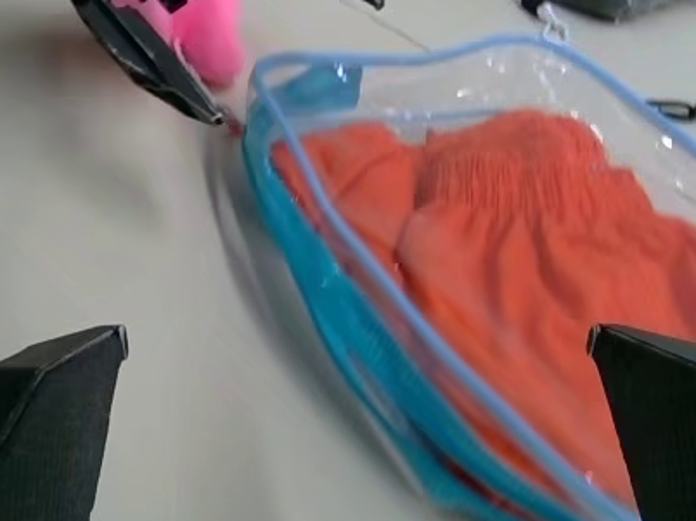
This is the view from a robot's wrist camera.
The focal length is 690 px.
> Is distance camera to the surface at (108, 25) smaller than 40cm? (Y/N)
Y
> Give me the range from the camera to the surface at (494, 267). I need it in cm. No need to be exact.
Roughly 26cm from the viewpoint.
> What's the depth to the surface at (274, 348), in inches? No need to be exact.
About 9in.
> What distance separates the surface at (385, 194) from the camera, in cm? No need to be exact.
Estimated at 28cm.
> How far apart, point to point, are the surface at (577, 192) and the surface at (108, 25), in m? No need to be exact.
roughly 0.20m
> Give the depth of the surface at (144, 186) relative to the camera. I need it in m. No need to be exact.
It's roughly 0.29m from the lens.
